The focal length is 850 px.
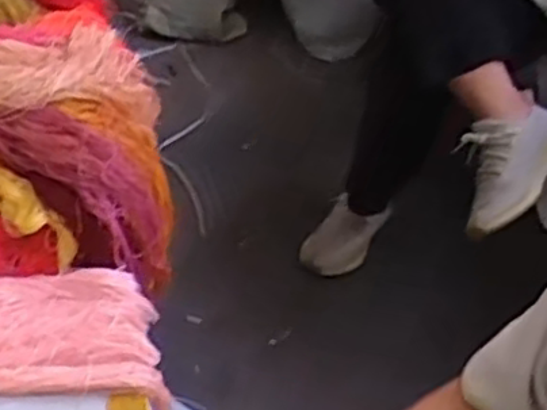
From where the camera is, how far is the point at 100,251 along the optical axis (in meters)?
0.889

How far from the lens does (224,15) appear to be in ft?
9.100

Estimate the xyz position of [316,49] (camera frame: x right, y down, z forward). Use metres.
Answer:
(0.126, -0.488, 2.793)

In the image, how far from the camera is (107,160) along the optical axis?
0.907 metres

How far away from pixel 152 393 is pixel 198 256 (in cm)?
104.8

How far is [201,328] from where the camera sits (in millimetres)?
1828

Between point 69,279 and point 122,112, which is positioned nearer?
point 69,279

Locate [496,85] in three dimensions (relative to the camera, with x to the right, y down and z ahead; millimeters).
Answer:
(404, -215, 1671)

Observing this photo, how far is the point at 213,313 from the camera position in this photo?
6.076ft

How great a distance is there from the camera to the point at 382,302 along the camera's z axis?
2083 mm

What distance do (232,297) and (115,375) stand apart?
108.2 cm

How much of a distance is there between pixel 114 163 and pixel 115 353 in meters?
0.209

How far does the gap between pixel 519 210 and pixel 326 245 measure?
0.524m

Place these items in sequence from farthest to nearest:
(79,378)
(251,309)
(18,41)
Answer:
(251,309) → (18,41) → (79,378)

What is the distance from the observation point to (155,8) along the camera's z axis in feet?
8.639

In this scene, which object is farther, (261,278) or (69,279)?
(261,278)

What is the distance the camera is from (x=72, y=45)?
0.993 metres

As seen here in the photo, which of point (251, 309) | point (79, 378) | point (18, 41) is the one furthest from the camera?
point (251, 309)

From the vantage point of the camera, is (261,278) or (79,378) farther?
(261,278)

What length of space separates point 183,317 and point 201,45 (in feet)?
3.492

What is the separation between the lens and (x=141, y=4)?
2.657 m

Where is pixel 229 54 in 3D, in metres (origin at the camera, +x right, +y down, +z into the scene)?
(-0.140, -0.452, 2.634)

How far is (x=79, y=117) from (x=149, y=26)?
174.4 cm
